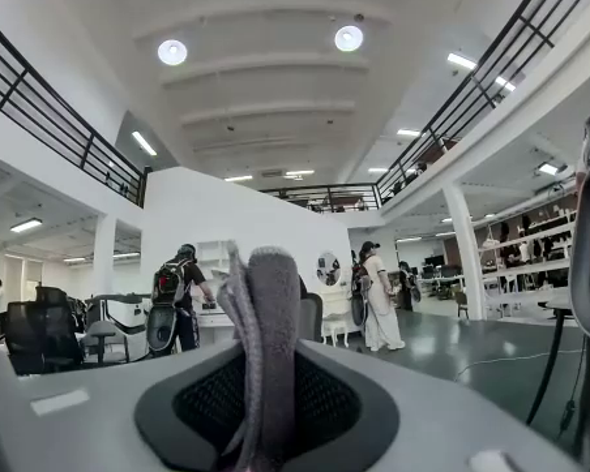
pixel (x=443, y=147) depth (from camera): 3.36 metres
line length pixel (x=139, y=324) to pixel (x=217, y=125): 6.07 metres
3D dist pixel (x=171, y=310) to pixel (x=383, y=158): 8.28 metres
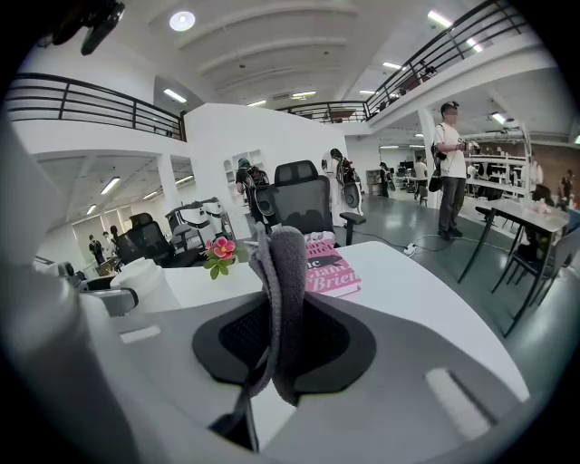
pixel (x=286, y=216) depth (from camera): 1.10 metres
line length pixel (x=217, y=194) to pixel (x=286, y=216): 2.80 metres
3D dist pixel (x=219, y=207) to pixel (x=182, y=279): 3.06 metres
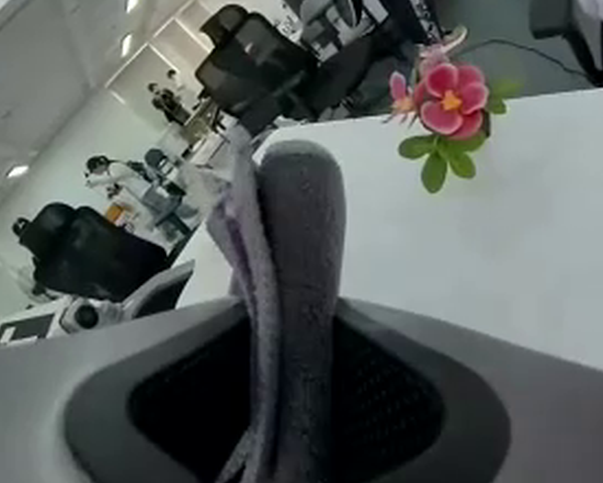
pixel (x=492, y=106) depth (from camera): 0.23 metres
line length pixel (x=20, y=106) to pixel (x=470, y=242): 5.17 metres
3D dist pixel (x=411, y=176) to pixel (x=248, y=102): 2.26 metres
